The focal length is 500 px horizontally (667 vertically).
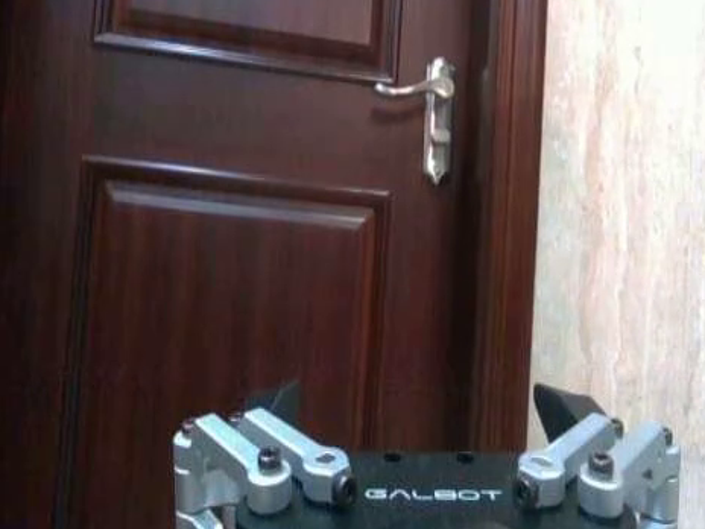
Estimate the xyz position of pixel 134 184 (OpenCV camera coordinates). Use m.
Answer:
(-0.313, -0.087, 0.736)

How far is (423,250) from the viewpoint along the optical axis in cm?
75.6

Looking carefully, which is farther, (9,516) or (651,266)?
(9,516)

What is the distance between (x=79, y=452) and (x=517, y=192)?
0.668 m

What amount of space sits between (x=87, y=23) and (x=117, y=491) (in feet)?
1.663

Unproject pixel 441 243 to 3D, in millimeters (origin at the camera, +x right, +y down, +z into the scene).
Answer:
(140, -24, 757)

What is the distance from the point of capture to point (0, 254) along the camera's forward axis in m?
0.724

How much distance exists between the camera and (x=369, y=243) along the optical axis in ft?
2.472

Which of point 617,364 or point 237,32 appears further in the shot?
point 237,32

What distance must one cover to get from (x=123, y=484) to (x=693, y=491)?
2.653 feet

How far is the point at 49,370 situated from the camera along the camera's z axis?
0.730 metres

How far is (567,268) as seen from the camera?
663 millimetres

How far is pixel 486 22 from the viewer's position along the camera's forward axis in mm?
695

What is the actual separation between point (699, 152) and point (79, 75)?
0.906 m

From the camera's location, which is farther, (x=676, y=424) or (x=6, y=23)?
(x=6, y=23)

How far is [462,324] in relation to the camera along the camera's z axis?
714mm

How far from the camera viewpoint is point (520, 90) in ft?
2.114

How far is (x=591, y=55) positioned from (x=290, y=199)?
1.529 feet

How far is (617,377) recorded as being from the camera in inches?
26.12

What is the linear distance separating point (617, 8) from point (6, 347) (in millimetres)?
937

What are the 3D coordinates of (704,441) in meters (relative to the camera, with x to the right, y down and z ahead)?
(0.502, 0.190, 0.666)
